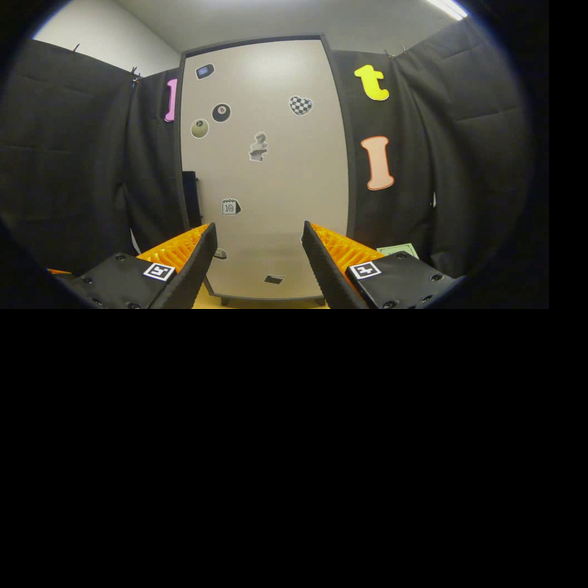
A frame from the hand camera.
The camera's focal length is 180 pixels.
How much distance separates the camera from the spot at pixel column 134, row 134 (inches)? 35.3 inches
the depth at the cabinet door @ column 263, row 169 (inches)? 14.3 inches
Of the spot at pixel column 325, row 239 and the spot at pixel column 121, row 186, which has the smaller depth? the spot at pixel column 325, row 239
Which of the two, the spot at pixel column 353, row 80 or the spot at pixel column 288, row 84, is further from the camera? the spot at pixel column 353, row 80
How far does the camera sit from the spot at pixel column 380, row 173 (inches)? 34.1 inches
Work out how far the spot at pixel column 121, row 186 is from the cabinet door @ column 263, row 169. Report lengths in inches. 44.2 inches
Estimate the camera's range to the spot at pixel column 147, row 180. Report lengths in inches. 34.9 inches
